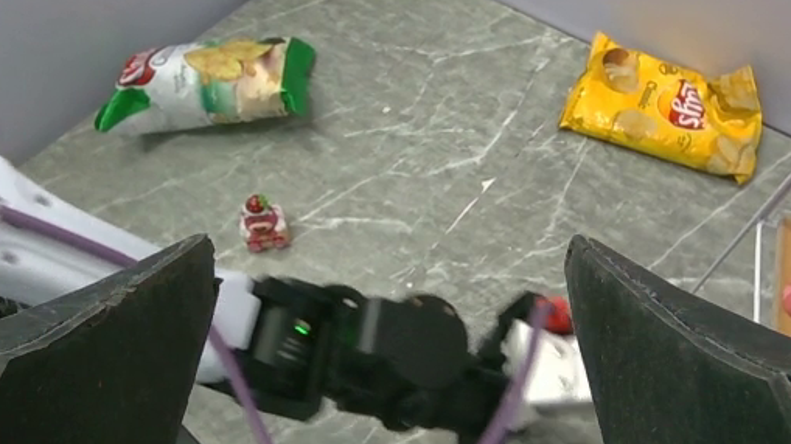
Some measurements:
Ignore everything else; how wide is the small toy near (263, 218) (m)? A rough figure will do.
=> approximately 0.05 m
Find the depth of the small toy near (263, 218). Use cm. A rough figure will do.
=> approximately 68 cm
